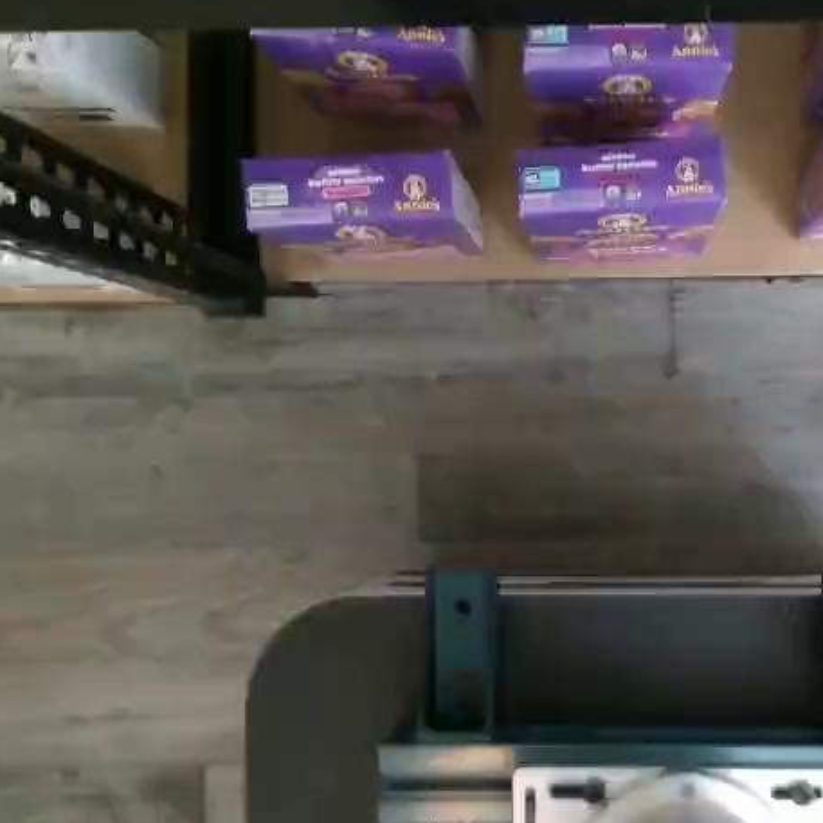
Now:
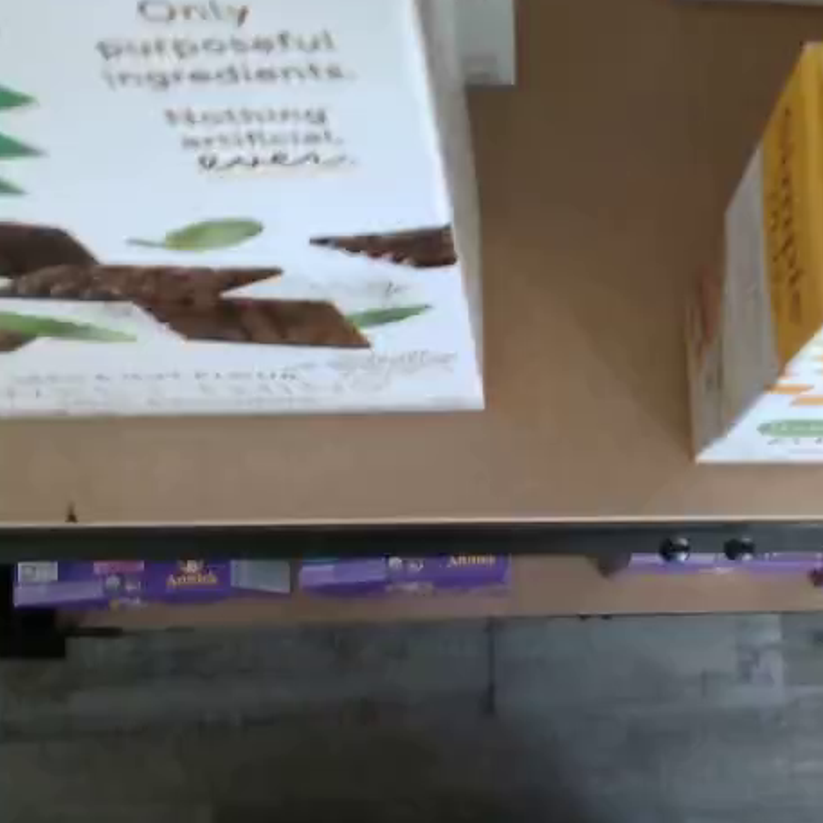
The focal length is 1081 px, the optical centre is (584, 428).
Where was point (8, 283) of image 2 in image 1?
out of view
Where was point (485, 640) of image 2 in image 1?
[666, 304]
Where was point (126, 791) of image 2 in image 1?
[334, 439]
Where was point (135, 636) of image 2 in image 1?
[331, 297]
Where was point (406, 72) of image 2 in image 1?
out of view
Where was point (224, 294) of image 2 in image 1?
out of view
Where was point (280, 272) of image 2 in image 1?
out of view
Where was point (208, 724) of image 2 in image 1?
[404, 380]
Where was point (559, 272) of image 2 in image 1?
out of view
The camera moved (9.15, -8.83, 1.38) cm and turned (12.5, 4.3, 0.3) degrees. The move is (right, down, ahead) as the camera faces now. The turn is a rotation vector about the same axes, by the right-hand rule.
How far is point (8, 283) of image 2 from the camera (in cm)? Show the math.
Match in image 1: out of view, so can't triangulate
Depth by eye ≈ 17.8 cm
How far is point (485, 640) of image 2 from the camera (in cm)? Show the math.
Match in image 1: (666, 304)
Lens distortion: small
With the camera's turn undone = (666, 304) rotated by (-12.5, -4.3, -0.3) degrees = (584, 541)
Disparity in x = 584 - 485 = 99 px
Pixels from centre = 584 - 584 = 0 px
Depth = (focal length × move right - pixels from centre × move ahead) / disparity = (1081 × 9.15 - 0 × 1.38) / 99 = (9891.15 - 0) / 99 = 9891.15 / 99 = 99.9 cm
